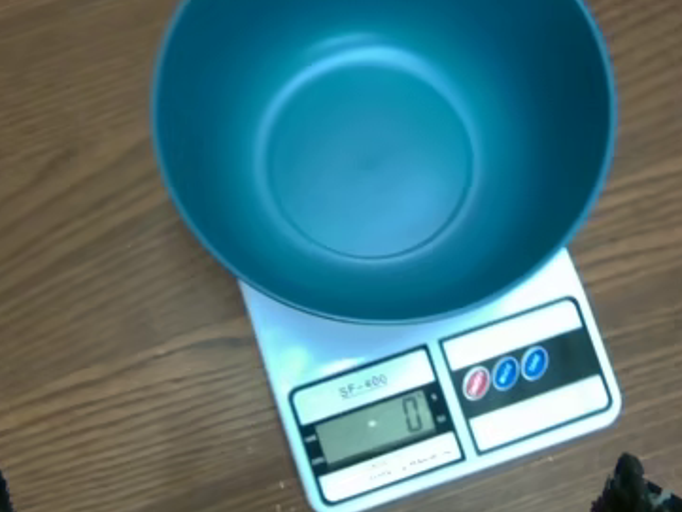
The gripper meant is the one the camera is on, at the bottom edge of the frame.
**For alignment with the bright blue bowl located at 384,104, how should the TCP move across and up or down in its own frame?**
34 mm to the right, then 22 mm up

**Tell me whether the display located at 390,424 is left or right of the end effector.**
right

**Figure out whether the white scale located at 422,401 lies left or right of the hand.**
right

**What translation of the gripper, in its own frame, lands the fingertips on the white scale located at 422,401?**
51 mm to the right, then 101 mm down, then 161 mm forward

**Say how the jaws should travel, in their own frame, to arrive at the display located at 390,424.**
36 mm to the right, then 109 mm down, then 156 mm forward

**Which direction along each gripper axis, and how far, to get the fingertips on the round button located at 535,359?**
104 mm to the right, then 84 mm down, then 171 mm forward

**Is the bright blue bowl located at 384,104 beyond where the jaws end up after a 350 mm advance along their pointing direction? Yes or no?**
no

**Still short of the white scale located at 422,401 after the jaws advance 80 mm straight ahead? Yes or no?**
yes

